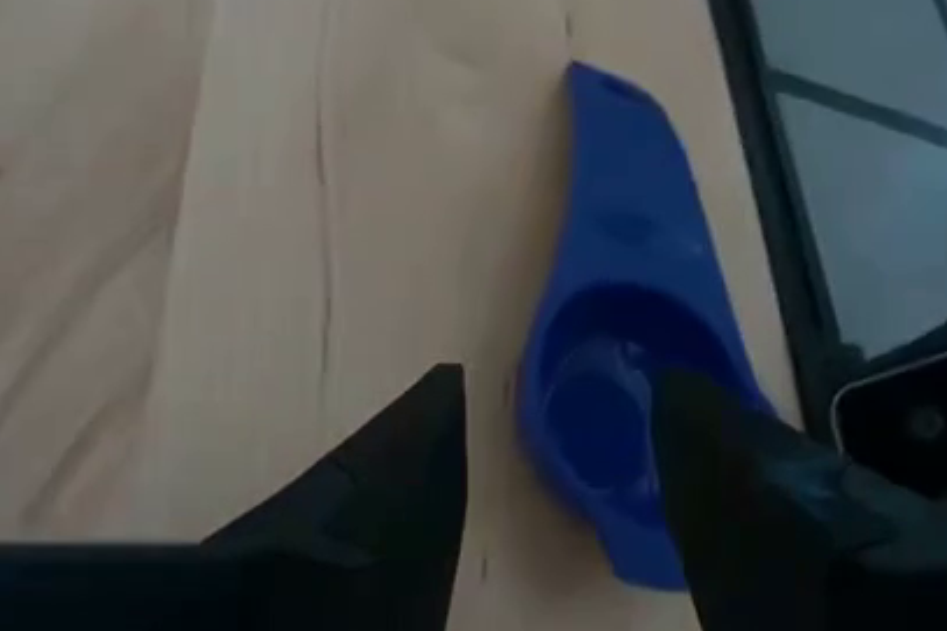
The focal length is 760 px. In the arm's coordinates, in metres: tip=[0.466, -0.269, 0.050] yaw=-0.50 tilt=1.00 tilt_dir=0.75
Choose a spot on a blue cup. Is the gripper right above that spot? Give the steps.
Blue cup: at (620, 376)
Where the gripper would land: (454, 493)
Gap right in the image ≈ 0.030 m
Gap up in the image ≈ 0.024 m
Image right, in the arm's axes = (cos(yaw), sin(yaw)) = (cos(-0.50), sin(-0.50)) = (0.878, -0.479)
Image up, in the arm's axes = (-sin(yaw), cos(yaw)) = (0.479, 0.878)
Move = gap right × image right + gap up × image up = 0.030 × (0.878, -0.479) + 0.024 × (0.479, 0.878) = (0.038, 0.007) m
Goal = tip + move = (0.466, -0.269) + (0.038, 0.007) = (0.504, -0.262) m
Length of the move = √(0.038² + 0.007²) = 0.039 m
Lined up (within 0.02 m)? 0.039 ≥ 0.02, so no
